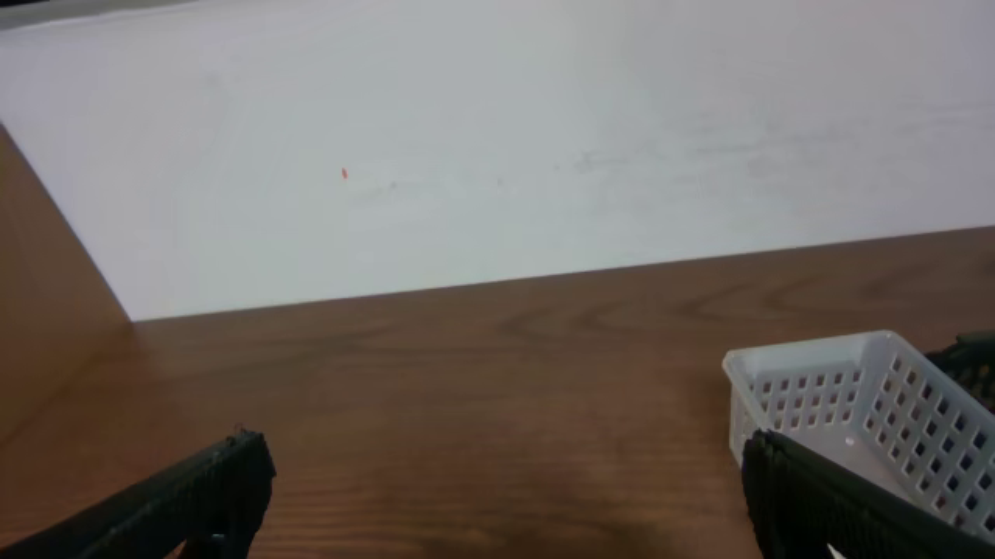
- What distance along the pointing axis separates the jaws from the white basket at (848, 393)?
Options: 5.6 cm | 23.4 cm | 11.4 cm
- 23.4 cm
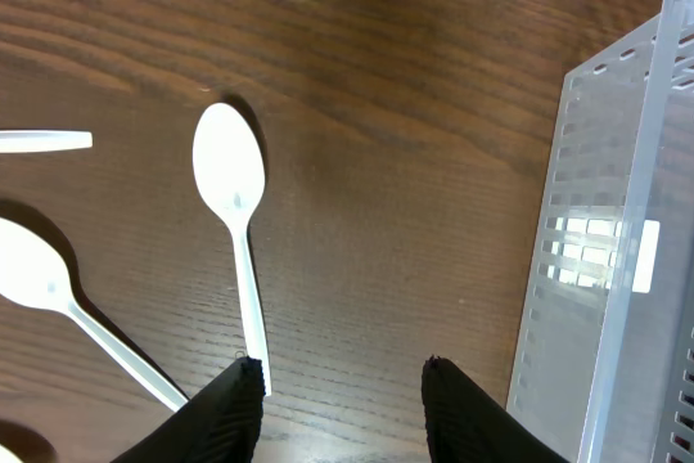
- What distance along the pointing axis separates the jaws from the white spoon at (17, 263)?
Options: 12.2 cm | 25.8 cm
- 12.2 cm
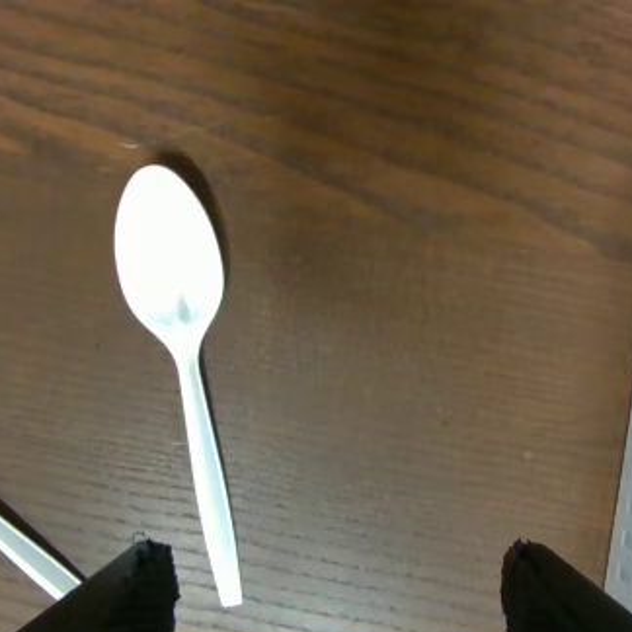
- What distance along the pointing axis separates the jaws from the spoon at (168, 264)?
Options: 3.4 cm | 15.2 cm | 7.2 cm
- 15.2 cm
